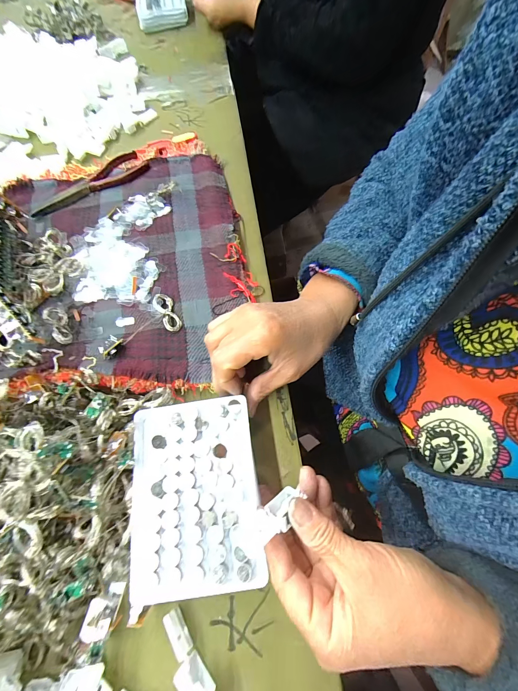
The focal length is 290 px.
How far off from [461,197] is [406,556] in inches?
8.50

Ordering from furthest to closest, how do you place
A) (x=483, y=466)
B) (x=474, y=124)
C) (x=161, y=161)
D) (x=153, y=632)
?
(x=161, y=161)
(x=153, y=632)
(x=483, y=466)
(x=474, y=124)

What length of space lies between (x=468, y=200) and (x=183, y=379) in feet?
0.782

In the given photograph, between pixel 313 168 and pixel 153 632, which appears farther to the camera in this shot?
pixel 313 168

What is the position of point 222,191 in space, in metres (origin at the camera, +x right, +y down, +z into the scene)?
(-0.046, -0.196, 0.368)

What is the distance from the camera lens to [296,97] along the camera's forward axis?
63.1cm

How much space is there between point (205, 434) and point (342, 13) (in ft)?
2.276

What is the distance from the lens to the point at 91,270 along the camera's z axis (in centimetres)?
31.6

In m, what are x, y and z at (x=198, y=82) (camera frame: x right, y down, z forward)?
(-0.104, -0.453, 0.499)

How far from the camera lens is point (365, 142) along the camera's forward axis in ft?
2.258

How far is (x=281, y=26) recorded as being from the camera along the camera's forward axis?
1.721ft

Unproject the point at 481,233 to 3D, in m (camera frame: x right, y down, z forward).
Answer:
(0.095, -0.048, 0.124)

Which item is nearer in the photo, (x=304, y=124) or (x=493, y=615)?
(x=493, y=615)

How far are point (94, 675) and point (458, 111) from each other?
431 mm

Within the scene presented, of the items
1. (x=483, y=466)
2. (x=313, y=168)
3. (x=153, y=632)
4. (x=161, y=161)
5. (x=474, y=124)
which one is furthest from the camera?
(x=313, y=168)

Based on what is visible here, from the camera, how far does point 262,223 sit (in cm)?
81.0

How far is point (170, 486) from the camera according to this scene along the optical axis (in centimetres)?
21.7

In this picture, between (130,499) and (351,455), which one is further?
(351,455)

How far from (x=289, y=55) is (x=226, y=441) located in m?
0.729

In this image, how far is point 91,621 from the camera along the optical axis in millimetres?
203

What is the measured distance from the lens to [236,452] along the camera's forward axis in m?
0.230

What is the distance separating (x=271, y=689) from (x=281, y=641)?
0.027 metres

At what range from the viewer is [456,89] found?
0.167 metres
